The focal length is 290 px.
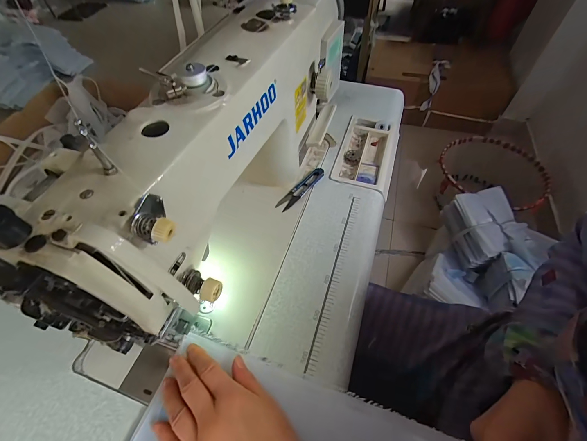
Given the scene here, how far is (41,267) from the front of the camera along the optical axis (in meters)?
0.156

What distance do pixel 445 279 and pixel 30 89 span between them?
252.5cm

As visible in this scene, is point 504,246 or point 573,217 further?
point 573,217

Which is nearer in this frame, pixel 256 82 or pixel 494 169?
pixel 256 82

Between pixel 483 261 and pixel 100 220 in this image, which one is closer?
pixel 100 220

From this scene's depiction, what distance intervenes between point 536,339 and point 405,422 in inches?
6.91

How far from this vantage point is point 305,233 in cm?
42.4

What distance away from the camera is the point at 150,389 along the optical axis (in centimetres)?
30.9

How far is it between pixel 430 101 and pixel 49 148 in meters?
1.698

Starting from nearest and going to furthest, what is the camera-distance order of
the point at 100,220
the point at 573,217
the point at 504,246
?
the point at 100,220 → the point at 504,246 → the point at 573,217

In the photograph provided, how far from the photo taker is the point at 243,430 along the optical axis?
0.802ft

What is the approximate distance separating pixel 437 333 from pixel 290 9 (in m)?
0.526

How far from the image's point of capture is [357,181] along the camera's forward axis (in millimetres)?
485

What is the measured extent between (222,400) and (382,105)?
0.621 metres

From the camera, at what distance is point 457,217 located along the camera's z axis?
1.009 meters

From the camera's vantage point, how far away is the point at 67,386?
31.1 centimetres

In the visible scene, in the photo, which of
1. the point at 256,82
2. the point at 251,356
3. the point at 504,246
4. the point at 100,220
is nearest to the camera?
the point at 100,220

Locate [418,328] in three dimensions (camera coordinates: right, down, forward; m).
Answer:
(0.219, 0.189, 0.500)

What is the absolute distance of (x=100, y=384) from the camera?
31.3 centimetres

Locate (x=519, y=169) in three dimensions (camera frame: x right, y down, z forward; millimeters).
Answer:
(1142, -259, 1446)

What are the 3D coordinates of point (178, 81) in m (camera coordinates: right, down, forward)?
(-0.098, -0.117, 0.243)

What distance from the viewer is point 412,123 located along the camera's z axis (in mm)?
1648

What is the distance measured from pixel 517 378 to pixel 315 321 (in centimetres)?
22.4
